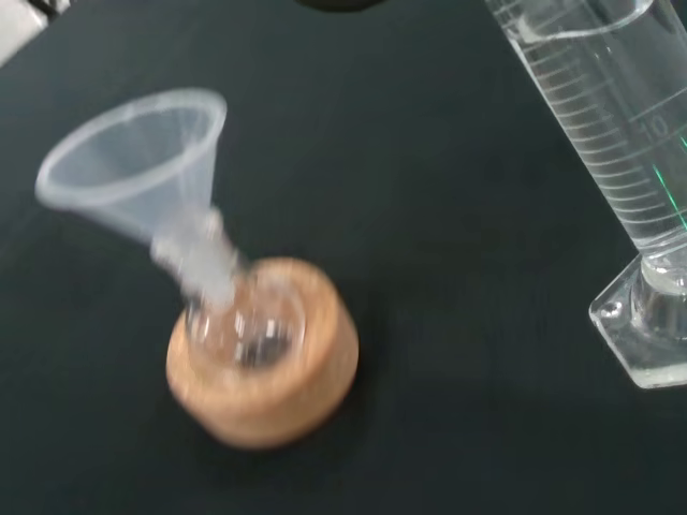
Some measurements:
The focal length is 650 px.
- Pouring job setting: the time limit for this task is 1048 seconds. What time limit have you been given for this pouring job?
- 1048 seconds
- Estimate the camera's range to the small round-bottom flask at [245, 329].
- Approximately 267 mm.
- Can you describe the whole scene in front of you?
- On a dark surface, a small round glass flask rests in a tan ring-shaped stand with a translucent funnel in its neck. A clear graduated cylinder with a flat angular base is at the right, partly cut off by the edge of the view. The image is somewhat blurry, especially around the funnel and flask.
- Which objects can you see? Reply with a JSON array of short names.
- ["clear plastic funnel", "small round-bottom flask", "round cork-coloured stand", "graduated cylinder", "dark work surface"]
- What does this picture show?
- A clear funnel sits in a small round-bottom flask on a round tan stand, with a graduated cylinder nearby on a dark surface.
